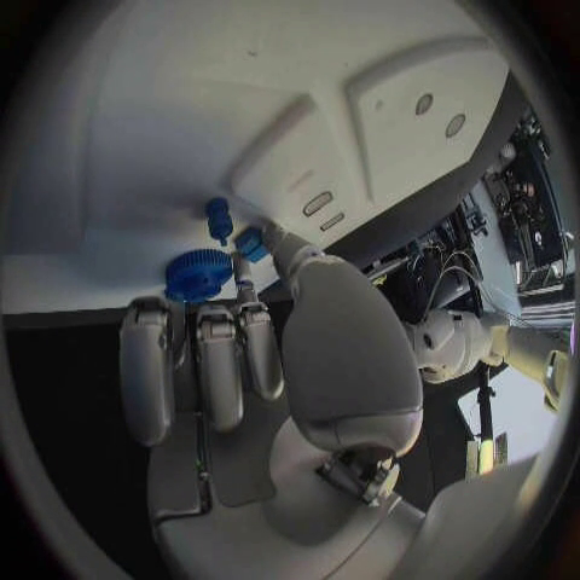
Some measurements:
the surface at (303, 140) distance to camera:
64mm
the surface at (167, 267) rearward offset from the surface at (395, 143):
37mm
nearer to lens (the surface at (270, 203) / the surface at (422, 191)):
the surface at (270, 203)
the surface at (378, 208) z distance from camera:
161mm
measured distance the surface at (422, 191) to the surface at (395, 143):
134mm
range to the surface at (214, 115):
45mm
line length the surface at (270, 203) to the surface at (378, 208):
138mm
